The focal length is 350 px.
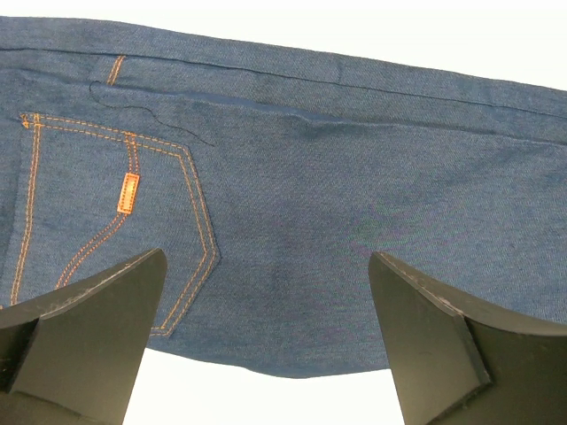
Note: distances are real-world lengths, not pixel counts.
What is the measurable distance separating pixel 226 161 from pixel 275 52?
0.096 meters

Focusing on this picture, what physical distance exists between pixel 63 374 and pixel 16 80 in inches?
11.03

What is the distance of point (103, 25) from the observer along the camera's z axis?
26.6 cm

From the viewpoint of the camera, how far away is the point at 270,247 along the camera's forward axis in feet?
0.949

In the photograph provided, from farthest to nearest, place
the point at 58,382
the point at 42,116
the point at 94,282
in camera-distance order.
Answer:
the point at 42,116, the point at 94,282, the point at 58,382

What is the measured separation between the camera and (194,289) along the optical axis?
28.8cm

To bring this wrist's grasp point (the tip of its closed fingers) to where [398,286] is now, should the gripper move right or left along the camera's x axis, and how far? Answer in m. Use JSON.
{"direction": "right", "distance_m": 0.044}

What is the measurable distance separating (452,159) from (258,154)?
164 millimetres

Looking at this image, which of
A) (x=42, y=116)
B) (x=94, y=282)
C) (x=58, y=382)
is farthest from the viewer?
(x=42, y=116)

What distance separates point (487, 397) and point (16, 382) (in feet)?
0.301

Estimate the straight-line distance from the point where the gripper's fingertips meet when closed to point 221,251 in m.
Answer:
0.144

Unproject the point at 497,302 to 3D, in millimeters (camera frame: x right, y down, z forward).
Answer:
(190, 74, 300)

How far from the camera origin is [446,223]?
11.52 inches

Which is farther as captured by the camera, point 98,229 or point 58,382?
point 98,229

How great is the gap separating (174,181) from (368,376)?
238mm

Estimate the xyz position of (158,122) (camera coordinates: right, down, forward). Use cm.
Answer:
(-9.7, -7.6, 27.5)

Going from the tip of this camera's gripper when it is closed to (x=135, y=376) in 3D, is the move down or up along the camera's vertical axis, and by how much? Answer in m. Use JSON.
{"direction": "down", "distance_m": 0.039}

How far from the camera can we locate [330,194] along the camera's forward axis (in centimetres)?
28.9

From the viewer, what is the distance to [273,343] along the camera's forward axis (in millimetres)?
297

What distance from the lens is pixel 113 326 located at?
10.4 centimetres

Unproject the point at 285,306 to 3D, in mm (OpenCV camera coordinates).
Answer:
(5, 75, 295)

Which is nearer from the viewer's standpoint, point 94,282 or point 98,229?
point 94,282

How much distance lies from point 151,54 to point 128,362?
241mm

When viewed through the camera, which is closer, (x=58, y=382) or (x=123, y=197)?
(x=58, y=382)

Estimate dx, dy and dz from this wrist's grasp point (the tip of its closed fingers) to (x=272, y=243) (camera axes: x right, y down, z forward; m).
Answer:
(-0.001, 0.005, 0.140)

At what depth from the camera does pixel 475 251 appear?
29.4 centimetres

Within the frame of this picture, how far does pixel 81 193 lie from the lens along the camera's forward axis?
27.6cm
